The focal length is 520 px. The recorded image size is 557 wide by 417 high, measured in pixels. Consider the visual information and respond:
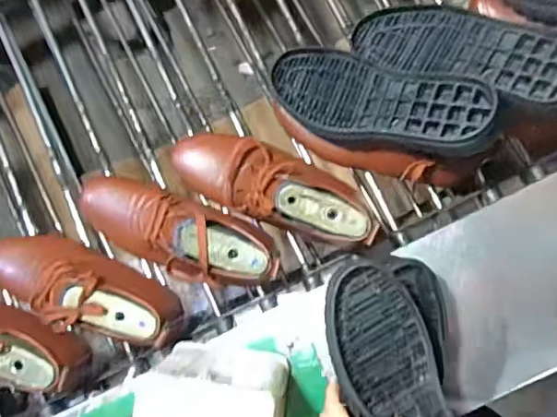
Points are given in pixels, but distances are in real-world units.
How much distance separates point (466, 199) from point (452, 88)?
0.196 metres

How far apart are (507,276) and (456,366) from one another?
13.1 cm

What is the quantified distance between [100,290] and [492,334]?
1.585ft

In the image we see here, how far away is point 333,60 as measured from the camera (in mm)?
664

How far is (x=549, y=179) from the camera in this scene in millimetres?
661

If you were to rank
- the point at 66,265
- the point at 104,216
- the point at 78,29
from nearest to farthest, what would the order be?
the point at 66,265, the point at 104,216, the point at 78,29

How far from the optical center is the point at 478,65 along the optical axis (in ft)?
1.952

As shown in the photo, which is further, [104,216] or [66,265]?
[104,216]

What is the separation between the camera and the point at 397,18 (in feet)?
2.191

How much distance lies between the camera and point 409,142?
1.864 feet

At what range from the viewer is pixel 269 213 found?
598mm

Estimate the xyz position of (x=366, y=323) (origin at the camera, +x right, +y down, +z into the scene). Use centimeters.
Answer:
(9.6, 12.5, 56.8)

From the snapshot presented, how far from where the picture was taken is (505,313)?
2.139 feet

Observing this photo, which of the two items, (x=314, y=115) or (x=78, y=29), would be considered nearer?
(x=314, y=115)

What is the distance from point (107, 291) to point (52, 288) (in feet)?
0.215

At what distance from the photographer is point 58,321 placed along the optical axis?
2.022 ft

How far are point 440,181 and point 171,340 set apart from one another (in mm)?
392

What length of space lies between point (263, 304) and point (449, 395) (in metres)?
0.259

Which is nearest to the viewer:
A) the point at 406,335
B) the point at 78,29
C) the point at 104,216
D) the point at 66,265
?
the point at 406,335

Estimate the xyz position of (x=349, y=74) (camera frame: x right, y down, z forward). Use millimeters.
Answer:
(88, -167, 648)

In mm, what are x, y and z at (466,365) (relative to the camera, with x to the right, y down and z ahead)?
(230, 193, 639)

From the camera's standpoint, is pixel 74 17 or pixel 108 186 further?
pixel 74 17

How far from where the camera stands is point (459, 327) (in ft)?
2.105
